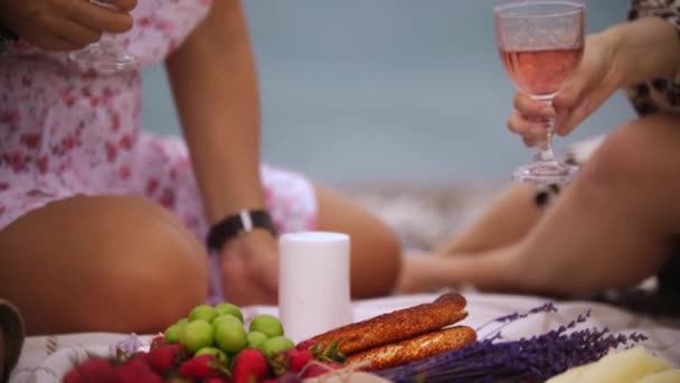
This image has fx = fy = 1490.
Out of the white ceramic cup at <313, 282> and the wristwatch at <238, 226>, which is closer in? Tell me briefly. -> The white ceramic cup is in front.
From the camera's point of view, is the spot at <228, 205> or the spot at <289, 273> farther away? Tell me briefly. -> I think the spot at <228, 205>.
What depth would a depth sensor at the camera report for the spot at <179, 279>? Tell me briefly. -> It's 4.3 feet away.
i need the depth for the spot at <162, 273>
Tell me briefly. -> Approximately 4.3 feet.
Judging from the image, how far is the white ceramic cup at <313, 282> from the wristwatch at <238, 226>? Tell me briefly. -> Around 0.9 feet, point to point.
